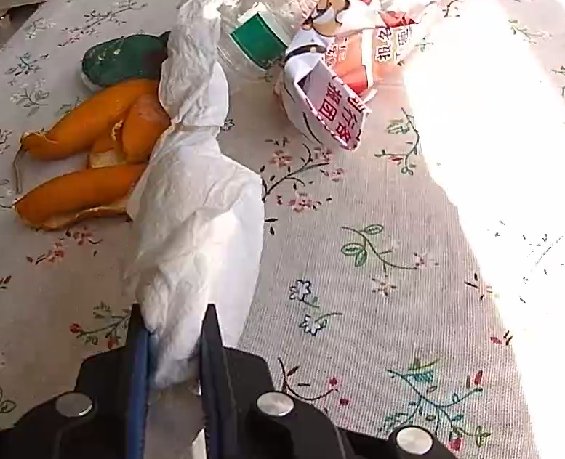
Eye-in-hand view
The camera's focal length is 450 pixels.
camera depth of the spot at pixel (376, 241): 17.7 cm
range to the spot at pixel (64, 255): 18.5 cm
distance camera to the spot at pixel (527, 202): 17.9 cm
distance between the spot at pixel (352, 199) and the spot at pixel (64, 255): 13.0 cm
